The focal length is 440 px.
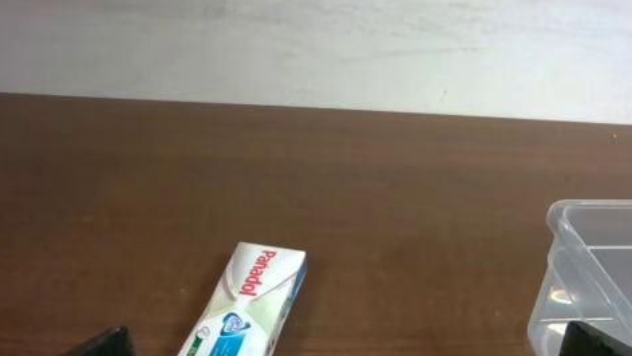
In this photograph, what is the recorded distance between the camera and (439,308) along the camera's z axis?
0.304 metres

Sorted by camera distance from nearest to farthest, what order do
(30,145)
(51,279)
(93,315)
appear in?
(93,315), (51,279), (30,145)

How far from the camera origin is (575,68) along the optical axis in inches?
22.04

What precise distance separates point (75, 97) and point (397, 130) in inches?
17.57

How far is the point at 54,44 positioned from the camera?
1.957 ft

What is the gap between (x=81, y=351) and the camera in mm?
82

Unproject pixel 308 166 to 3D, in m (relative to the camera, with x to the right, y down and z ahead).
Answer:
(-0.007, -0.012, 0.475)

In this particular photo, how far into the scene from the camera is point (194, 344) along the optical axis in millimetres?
244

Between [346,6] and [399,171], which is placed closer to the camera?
[399,171]

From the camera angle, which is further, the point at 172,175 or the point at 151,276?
the point at 172,175

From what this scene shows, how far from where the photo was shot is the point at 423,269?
0.339 meters

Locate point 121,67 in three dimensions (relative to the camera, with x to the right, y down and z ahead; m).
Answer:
(-0.258, -0.147, 0.605)

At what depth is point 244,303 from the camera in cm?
26.7

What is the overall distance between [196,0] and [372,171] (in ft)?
1.013

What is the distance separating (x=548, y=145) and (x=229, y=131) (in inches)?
15.79

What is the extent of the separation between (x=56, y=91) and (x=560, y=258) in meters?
0.655

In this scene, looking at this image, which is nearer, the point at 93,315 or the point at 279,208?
the point at 93,315

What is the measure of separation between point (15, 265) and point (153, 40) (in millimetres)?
343

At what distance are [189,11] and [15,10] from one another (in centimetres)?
21.7

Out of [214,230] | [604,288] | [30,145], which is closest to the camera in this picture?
[604,288]

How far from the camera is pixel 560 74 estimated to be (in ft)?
1.855

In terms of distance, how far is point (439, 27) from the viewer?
54.8 centimetres

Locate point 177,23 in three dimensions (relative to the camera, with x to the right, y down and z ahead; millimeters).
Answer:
(-173, -195, 571)
